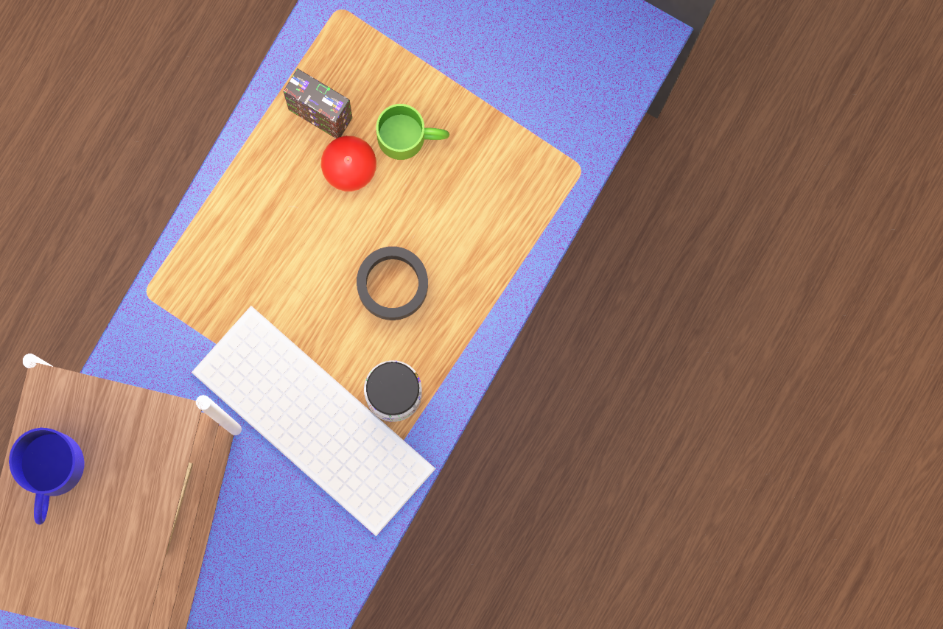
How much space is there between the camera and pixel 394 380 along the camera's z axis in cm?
426.5

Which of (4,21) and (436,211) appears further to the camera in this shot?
(4,21)

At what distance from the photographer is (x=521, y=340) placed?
5.224 m

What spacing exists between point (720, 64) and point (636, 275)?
15.80 inches

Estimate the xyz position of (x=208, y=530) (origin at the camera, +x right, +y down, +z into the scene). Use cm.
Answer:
(-38.0, 31.3, 435.7)

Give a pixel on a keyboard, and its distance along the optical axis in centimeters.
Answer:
[313,420], 436.7 centimeters

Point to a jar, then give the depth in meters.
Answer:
(393,390), 4.264 meters

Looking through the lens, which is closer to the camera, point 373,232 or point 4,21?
point 373,232

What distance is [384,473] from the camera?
4.359 meters

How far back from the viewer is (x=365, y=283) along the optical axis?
171.34 inches

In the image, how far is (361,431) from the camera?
14.317 feet

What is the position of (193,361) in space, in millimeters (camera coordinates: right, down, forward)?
(-405, 68, 4387)

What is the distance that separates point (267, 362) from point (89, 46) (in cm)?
110.0

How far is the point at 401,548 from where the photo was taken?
518.8 cm

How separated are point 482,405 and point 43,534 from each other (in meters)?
1.585

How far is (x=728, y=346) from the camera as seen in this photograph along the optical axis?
17.153 ft

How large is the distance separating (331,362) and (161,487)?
2.270 ft

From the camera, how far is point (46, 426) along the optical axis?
3.742m

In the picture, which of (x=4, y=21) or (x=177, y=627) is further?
(x=4, y=21)
